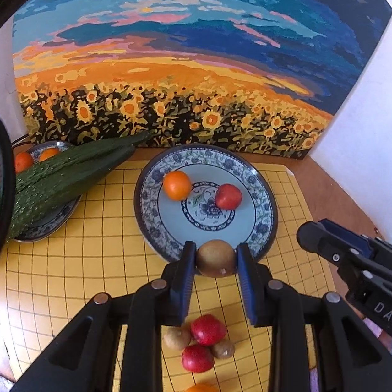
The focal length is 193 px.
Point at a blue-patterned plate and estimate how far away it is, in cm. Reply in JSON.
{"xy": [250, 182], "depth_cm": 26.7}
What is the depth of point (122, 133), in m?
0.231
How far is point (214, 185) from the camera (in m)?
0.253
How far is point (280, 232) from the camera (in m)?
0.252
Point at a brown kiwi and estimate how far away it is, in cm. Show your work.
Location: (216, 258)
Opposite edges: (215, 239), (215, 278)
Span in the image = 278 - 239 = 39 px
Physical span: about 2.4 cm
Depth = focal length * physical span / span in the image = 193 * 2.4 / 39 = 11.9 cm
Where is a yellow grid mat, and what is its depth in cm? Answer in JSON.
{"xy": [65, 266], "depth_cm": 14.9}
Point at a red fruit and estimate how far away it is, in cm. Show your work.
Location: (228, 196)
Opposite edges: (215, 195), (242, 199)
Span in the image = sqrt((242 - 215)^2 + (199 - 195)^2) = 27 px
Physical span: about 3.2 cm
Depth = focal length * physical span / span in the image = 193 * 3.2 / 27 = 22.9 cm
